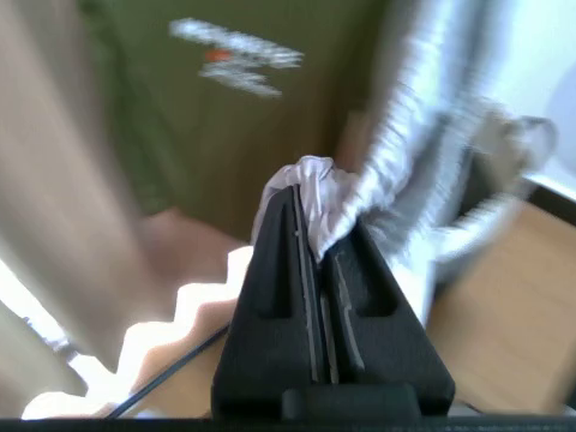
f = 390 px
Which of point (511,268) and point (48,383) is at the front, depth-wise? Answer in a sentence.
Weighing point (511,268) against point (48,383) for camera distance, the nearer is point (48,383).
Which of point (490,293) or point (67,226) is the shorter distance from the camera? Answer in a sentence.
Comparing point (490,293) with point (67,226), the nearer to the camera is point (67,226).
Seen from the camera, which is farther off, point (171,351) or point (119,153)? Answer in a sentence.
Checking point (171,351) against point (119,153), the farther from the camera turns out to be point (171,351).
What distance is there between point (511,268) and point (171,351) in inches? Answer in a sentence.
The vector from point (511,268) to point (171,351) has a length of 40.5 inches.
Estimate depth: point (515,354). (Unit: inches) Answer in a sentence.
Point (515,354) appears at a camera distance of 40.7 inches.
